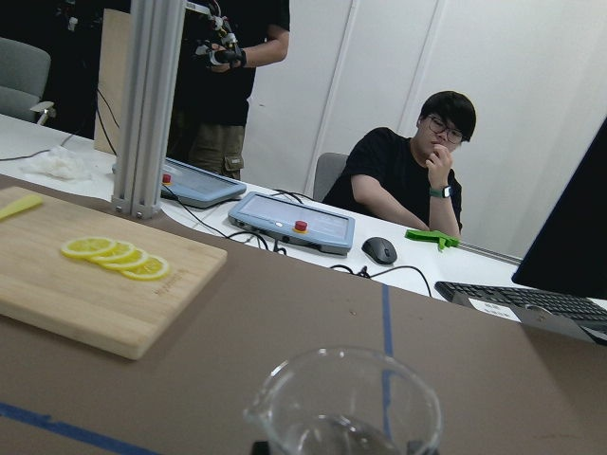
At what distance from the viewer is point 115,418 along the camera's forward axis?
33.2 cm

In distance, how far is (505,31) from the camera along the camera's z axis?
2.236 metres

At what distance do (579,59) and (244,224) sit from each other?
6.997 feet

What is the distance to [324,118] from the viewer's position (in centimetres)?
246.0

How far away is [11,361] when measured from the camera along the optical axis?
1.176 feet

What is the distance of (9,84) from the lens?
232.0 cm

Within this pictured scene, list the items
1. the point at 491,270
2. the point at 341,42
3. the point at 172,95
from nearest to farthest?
the point at 172,95 < the point at 491,270 < the point at 341,42

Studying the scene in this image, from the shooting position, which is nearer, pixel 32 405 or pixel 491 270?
pixel 32 405

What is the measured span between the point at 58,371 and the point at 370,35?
91.35 inches

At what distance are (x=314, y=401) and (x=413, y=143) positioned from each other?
4.613 ft

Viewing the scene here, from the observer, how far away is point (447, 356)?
52.5 cm

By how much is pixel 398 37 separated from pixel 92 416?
2.366 metres

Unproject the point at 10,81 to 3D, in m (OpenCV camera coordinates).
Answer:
(-1.559, -0.771, 2.316)

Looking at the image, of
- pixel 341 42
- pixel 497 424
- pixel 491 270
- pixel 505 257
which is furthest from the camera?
pixel 341 42

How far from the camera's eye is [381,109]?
2422mm

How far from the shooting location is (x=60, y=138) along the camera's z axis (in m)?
1.333

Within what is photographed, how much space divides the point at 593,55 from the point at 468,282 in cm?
187.6

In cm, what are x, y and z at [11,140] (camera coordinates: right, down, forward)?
(-80.6, -23.5, 120.3)

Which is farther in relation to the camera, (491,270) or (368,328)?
(491,270)

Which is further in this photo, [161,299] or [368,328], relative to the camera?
[368,328]

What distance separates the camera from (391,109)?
2.415 meters

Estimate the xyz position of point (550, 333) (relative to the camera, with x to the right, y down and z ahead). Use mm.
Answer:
(366, 160, 651)

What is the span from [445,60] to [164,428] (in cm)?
238.1
